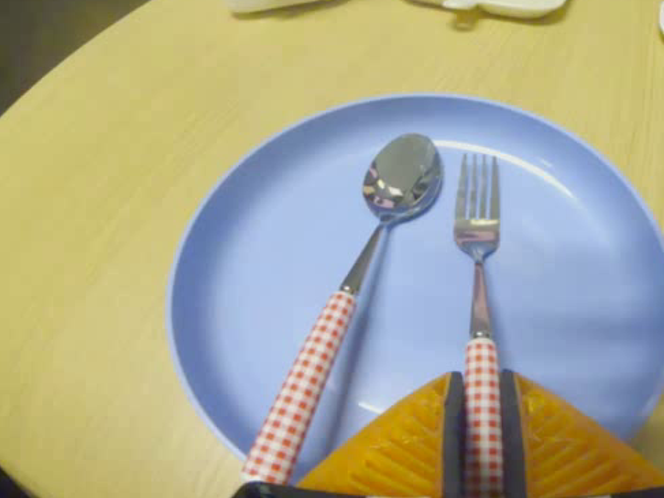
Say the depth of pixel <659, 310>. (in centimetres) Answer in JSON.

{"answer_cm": 14}

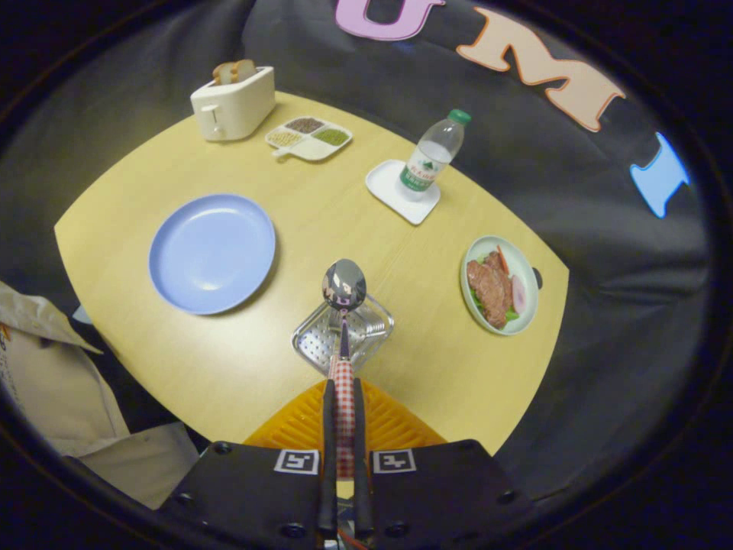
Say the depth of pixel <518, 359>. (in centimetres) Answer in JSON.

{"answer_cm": 41}

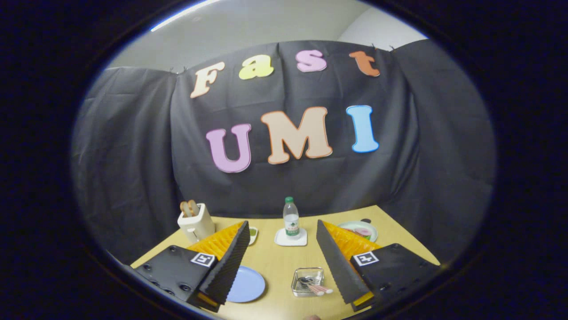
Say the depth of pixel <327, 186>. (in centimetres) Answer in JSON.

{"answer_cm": 79}

